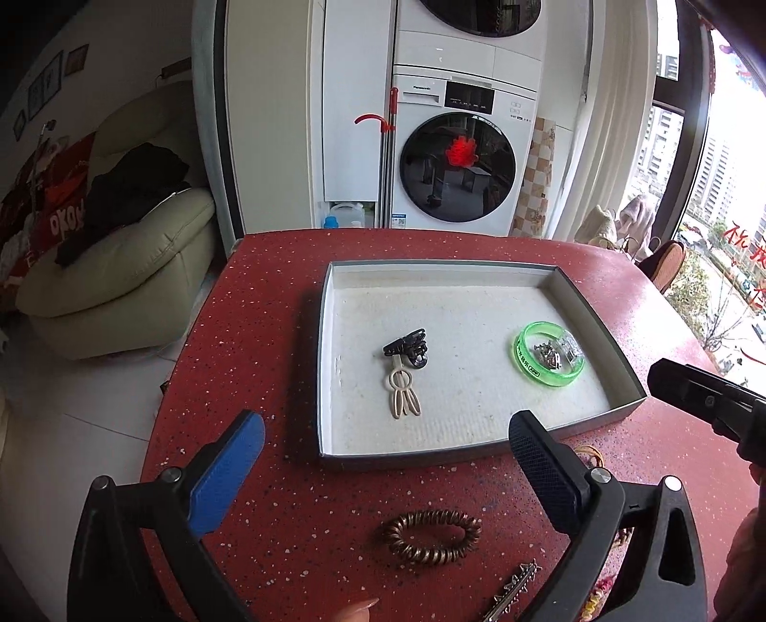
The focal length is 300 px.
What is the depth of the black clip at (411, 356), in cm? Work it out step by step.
Actual span ≈ 3.0 cm
Opposite edges: (402, 337), (417, 368)
Span in pixels = √((417 - 402)² + (368 - 337)²) = 34 px
Depth = focal length × actual span / span in pixels = 300 × 3.0 / 34 = 26.5 cm
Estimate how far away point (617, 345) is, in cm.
23.9
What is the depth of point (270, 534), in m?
0.15
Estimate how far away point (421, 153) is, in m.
1.02
